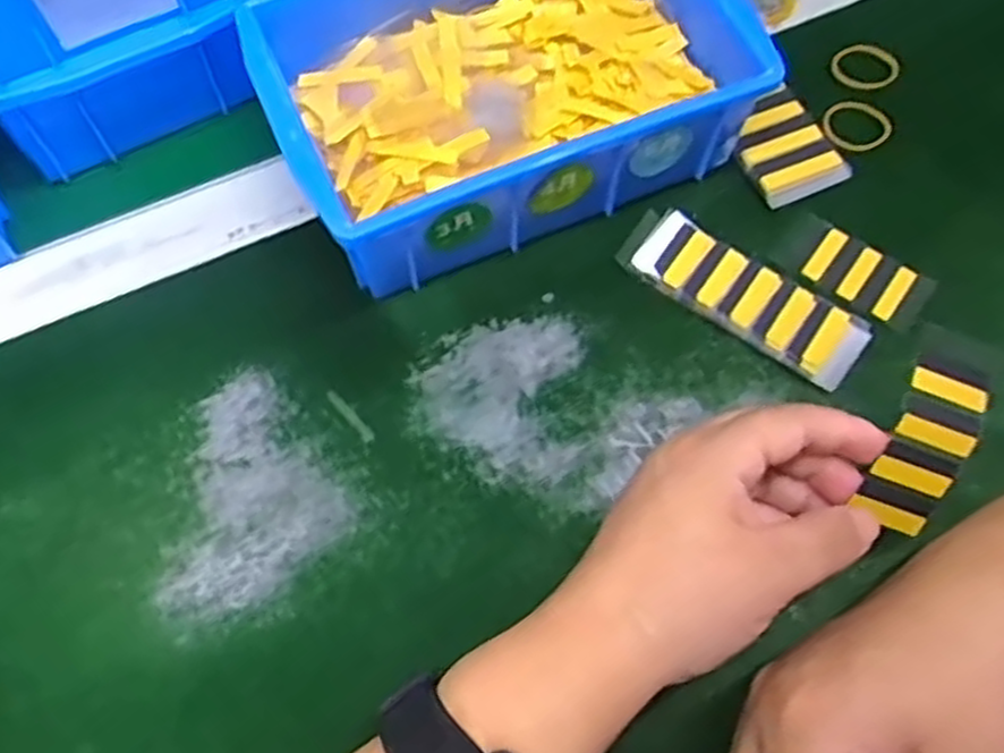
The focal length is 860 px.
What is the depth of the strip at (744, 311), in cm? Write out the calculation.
Edge pixels: (634, 229), (856, 363)
Physical size ≈ 11.1 cm
Size in pixels = √((856 - 634)² + (363 - 229)²) = 259 px
Depth = focal length × physical size / size in pixels = 860 × 11.1 / 259 = 36.9 cm
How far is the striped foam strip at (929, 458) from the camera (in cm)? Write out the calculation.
Edge pixels: (963, 367), (888, 530)
Physical size ≈ 6.2 cm
Size in pixels = √((963 - 888)² + (530 - 367)²) = 179 px
Depth = focal length × physical size / size in pixels = 860 × 6.2 / 179 = 29.8 cm
